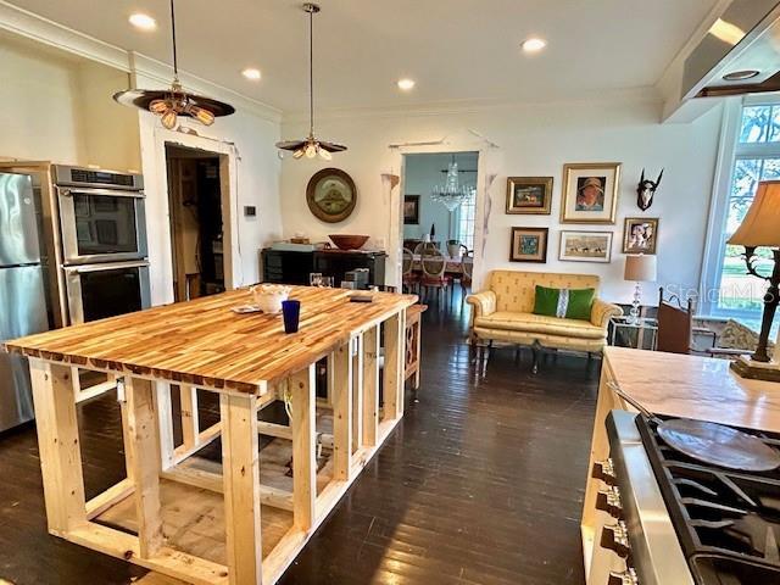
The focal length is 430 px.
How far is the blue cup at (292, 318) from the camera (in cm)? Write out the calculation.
Edge pixels: (291, 298), (291, 333)
True size: about 15.7 cm
Apparent size = 333 - 298 = 35 px
Depth = focal length * true size / apparent size = 430 * 15.7 / 35 = 192.9 cm
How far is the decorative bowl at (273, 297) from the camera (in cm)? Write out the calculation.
Edge pixels: (249, 289), (292, 289)
True size: about 22.9 cm
Apparent size = 292 - 249 = 43 px
Depth = focal length * true size / apparent size = 430 * 22.9 / 43 = 229.0 cm
